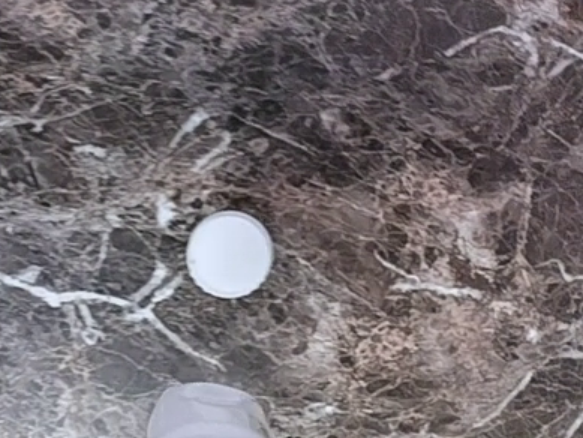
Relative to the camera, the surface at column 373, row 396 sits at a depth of 9.5 in.
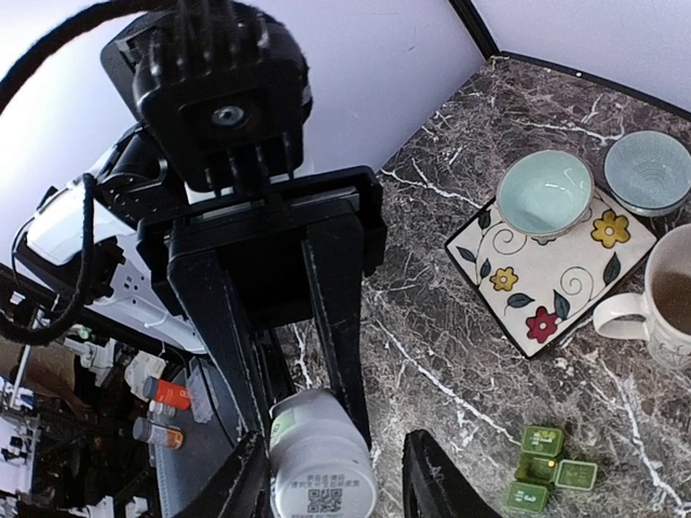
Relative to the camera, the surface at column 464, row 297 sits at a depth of 18.1 in.
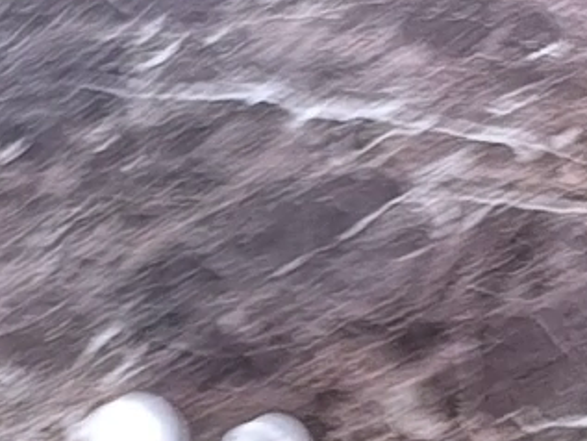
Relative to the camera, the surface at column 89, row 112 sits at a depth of 13.7 in.
